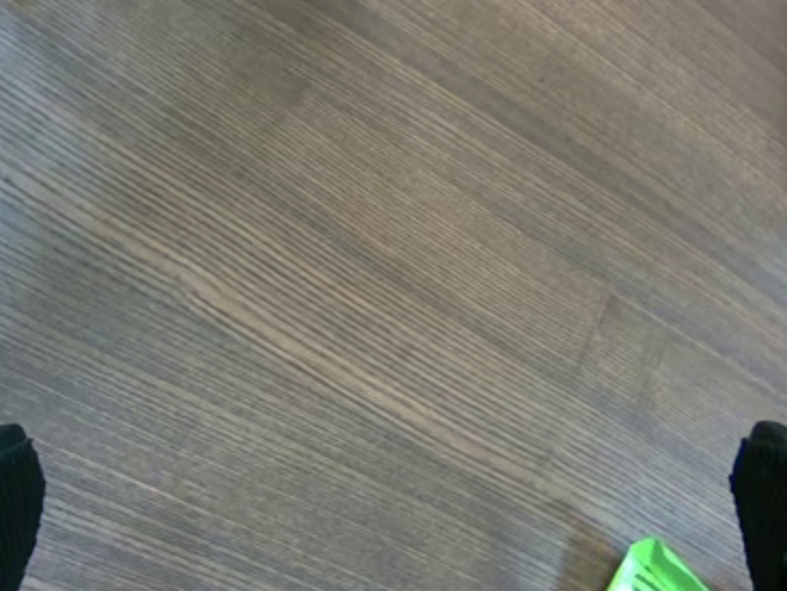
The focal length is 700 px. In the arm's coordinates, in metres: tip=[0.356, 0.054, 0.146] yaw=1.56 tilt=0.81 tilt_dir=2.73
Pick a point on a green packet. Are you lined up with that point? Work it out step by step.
Green packet: at (645, 566)
Going straight down, the gripper lands at: (205, 430)
Error right in the picture ≈ 0.171 m
Error up in the picture ≈ -0.051 m
Picture right, in the arm's axes = (cos(yaw), sin(yaw)) = (cos(1.56), sin(1.56)) = (0.011, 1.000)
Picture up, in the arm's axes = (-sin(yaw), cos(yaw)) = (-1.000, 0.011)
Move = error right · picture right + error up · picture up = 0.171 · (0.011, 1.000) + (-0.051) · (-1.000, 0.011) = (0.053, 0.170) m
New position = tip + move = (0.356, 0.054) + (0.053, 0.170) = (0.409, 0.224) m
Distance to move = √(0.053² + 0.170²) = 0.178 m
Lined up (within 0.02 m)? 0.178 ≥ 0.02, so no
